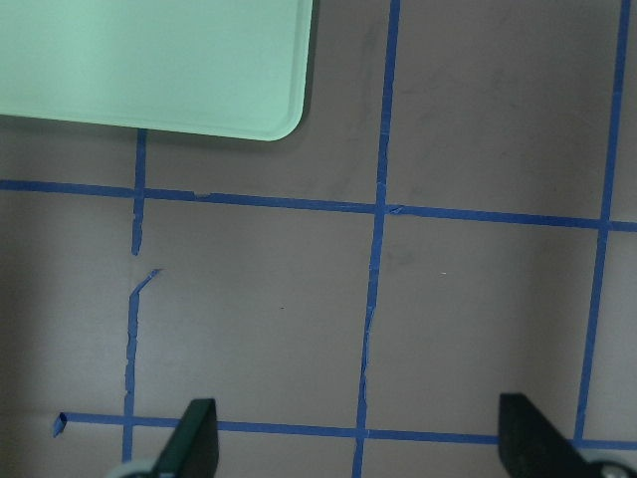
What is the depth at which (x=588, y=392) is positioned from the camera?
495 millimetres

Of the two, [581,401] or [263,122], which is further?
[581,401]

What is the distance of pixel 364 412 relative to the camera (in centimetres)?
48.9

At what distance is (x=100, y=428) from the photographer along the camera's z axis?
1.580ft

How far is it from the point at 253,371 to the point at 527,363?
0.951ft

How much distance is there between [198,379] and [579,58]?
51.3cm

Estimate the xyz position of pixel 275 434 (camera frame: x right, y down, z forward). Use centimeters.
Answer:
(-4.7, 20.5, 48.8)

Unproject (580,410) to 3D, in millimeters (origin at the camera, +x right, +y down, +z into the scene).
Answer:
(281, 184, 496)

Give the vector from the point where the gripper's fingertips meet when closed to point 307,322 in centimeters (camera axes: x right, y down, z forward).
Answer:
(-2.6, 2.7, 32.0)

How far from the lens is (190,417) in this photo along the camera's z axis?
5.18 inches

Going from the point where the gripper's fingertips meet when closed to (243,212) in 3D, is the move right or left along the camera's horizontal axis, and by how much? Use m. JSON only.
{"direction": "left", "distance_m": 0.090}

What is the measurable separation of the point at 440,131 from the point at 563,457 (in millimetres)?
401

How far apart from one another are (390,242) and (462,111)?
0.499 ft

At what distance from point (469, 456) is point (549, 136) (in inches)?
13.70

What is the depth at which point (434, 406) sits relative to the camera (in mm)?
491

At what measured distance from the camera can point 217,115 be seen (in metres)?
0.46

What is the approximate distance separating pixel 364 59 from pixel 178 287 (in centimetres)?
29.8

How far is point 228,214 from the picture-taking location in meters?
0.47

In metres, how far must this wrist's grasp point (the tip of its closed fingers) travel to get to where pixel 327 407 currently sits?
0.35

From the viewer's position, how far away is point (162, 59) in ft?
1.50

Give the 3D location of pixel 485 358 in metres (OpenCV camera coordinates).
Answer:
(0.175, 0.124, 0.489)

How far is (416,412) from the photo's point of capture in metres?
0.49

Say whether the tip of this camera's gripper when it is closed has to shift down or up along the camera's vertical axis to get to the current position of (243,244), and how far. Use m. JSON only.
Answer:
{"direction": "up", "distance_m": 0.054}
